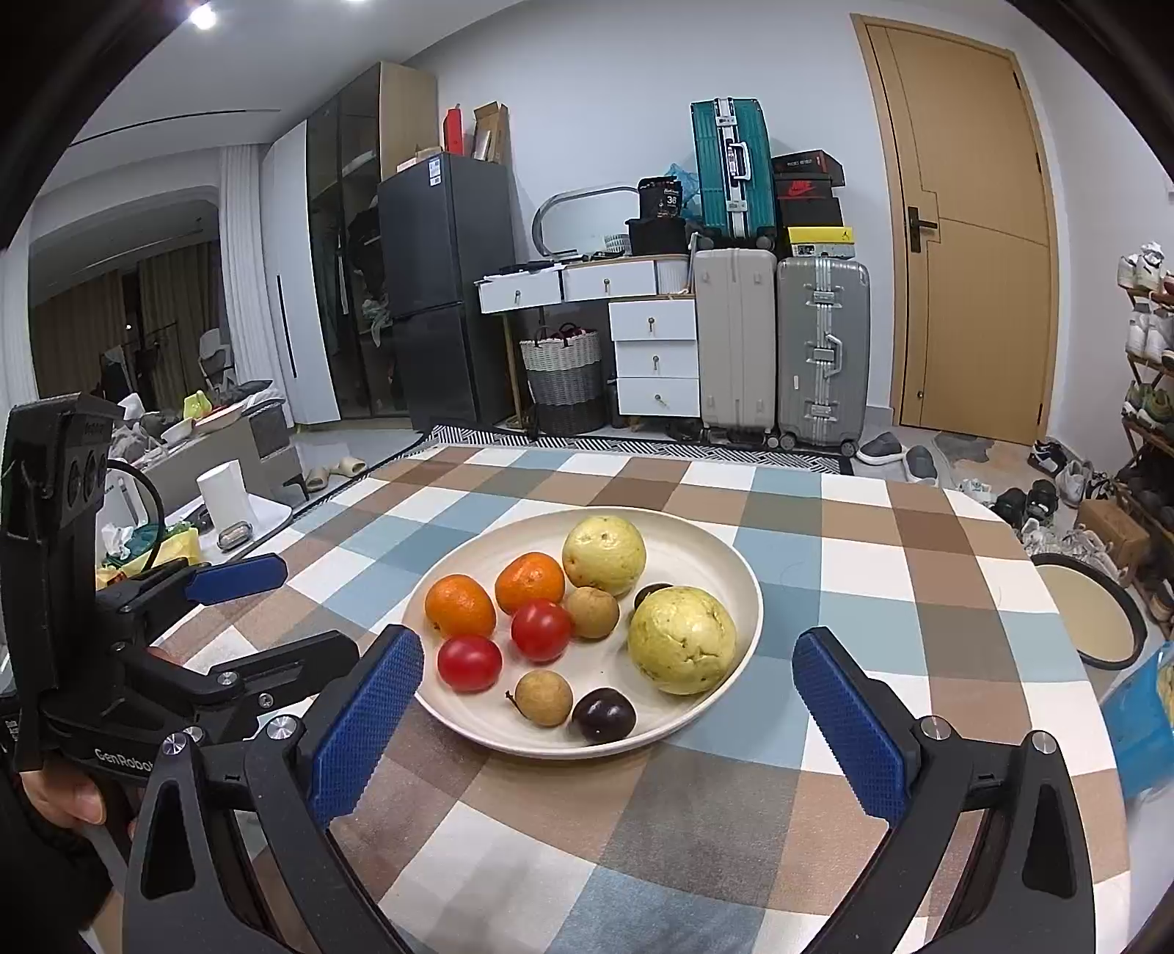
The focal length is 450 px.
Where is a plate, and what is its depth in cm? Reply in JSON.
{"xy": [687, 555], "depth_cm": 30.1}
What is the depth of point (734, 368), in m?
1.725
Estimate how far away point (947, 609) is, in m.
0.229
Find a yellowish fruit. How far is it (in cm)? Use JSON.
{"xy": [605, 555], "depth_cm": 25.9}
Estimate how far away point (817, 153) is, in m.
1.251
